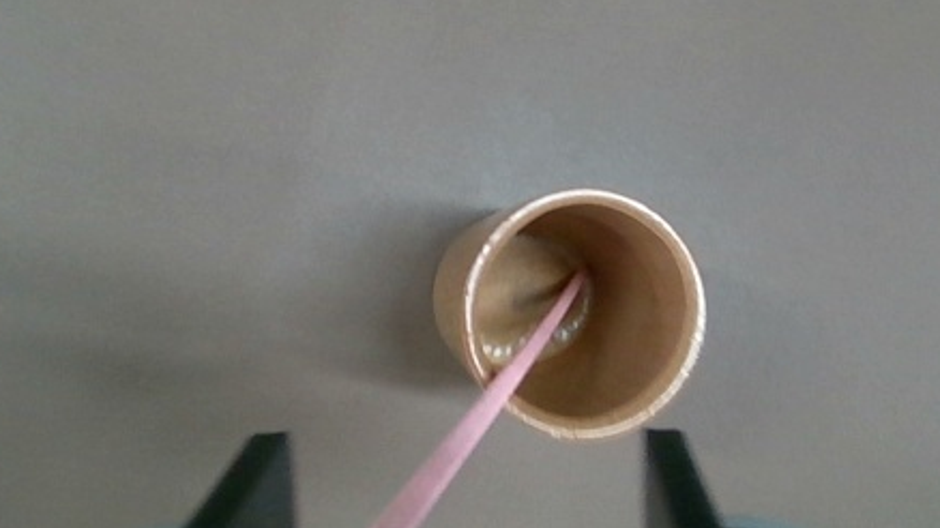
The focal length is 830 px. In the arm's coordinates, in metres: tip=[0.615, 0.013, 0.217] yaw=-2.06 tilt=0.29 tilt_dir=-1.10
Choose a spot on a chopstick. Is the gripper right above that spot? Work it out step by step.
Chopstick: pixel (475, 430)
Spot straight below the gripper: (415, 355)
Gap right in the picture ≈ 0.009 m
Gap up in the picture ≈ -0.004 m
Picture right, in the arm's axes = (cos(yaw), sin(yaw)) = (cos(-2.06), sin(-2.06)) = (-0.470, -0.883)
Picture up, in the arm's axes = (-sin(yaw), cos(yaw)) = (0.883, -0.470)
Move = gap right × picture right + gap up × picture up = 0.009 × (-0.470, -0.883) + (-0.004) × (0.883, -0.470) = (-0.008, -0.006) m
Target = tip + move = (0.615, 0.013) + (-0.008, -0.006) = (0.607, 0.007) m
Distance to move = √((-0.008)² + (-0.006)²) = 0.010 m
Lined up (within 0.02 m)? 0.010 < 0.02, so yes
